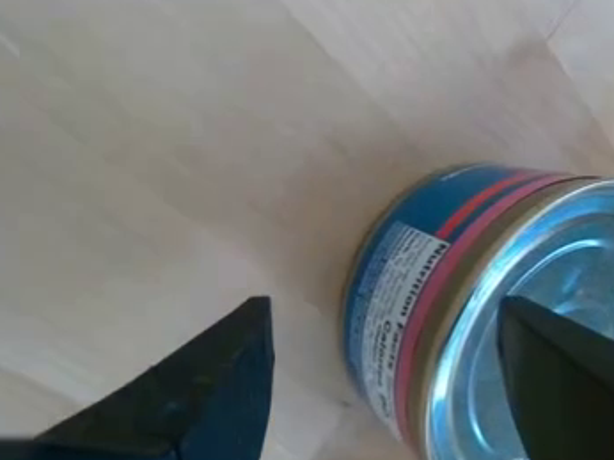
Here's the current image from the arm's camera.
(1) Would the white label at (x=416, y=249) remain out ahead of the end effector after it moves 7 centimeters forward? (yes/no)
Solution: no
